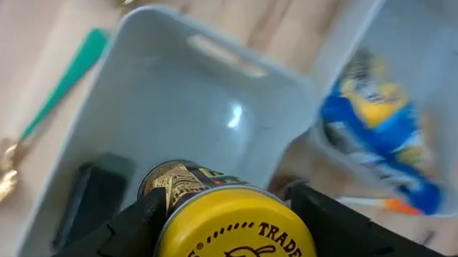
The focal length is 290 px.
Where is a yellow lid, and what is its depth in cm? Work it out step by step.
Location: (236, 256)
Edges: (159, 246), (314, 246)
Span in the image = 314 - 159 = 155 px
True span ≈ 4.3 cm
Depth = focal length * true span / span in the image = 290 * 4.3 / 155 = 8.0 cm
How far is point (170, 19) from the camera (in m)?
0.178
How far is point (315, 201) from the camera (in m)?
0.089
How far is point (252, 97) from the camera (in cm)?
25.2
